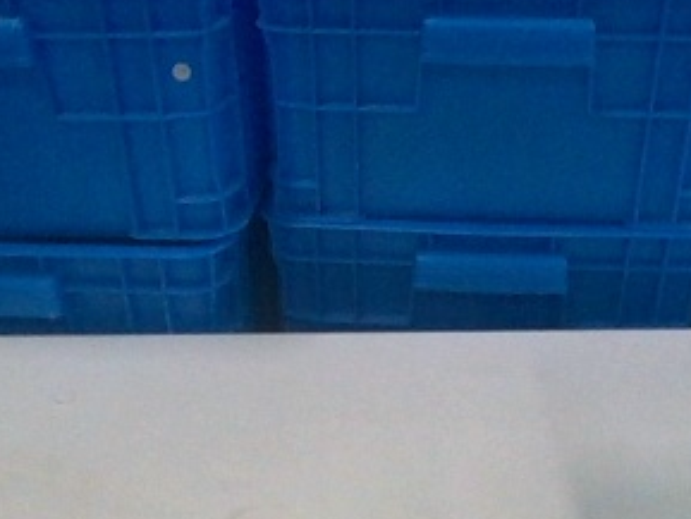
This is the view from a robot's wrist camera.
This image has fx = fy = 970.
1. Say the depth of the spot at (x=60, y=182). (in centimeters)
61.3
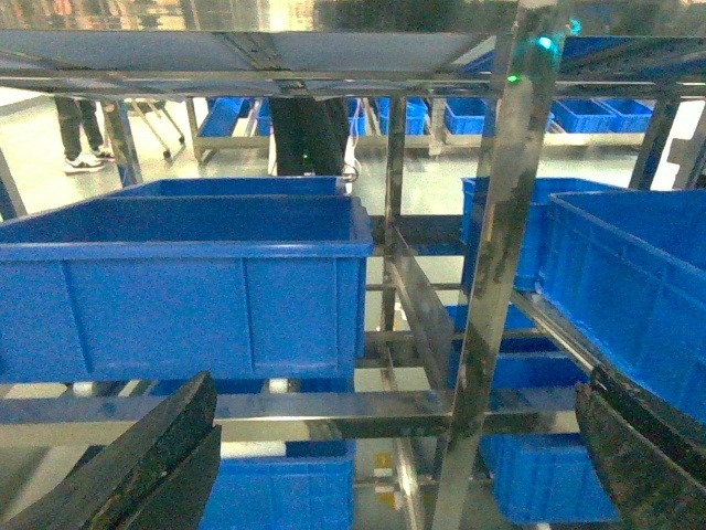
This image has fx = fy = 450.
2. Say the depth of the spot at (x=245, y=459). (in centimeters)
73.4
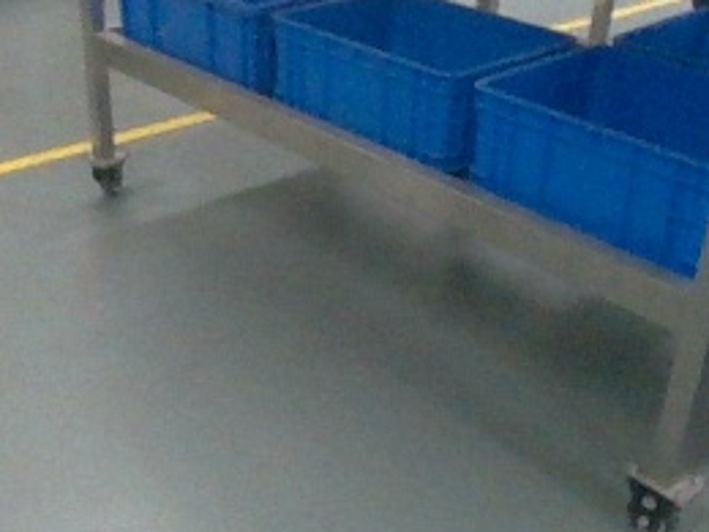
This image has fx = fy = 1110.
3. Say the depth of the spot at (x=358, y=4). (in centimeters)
214.5
